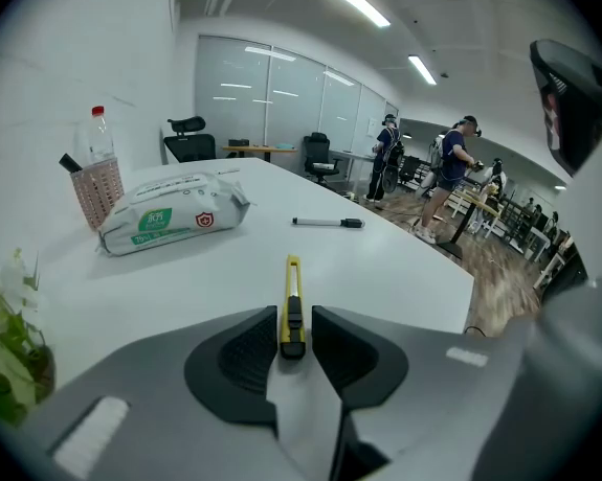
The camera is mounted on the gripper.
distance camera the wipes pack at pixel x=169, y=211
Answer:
133mm
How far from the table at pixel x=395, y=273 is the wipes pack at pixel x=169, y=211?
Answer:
256mm
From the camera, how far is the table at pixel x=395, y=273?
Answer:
167mm
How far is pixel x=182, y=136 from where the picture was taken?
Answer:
931mm
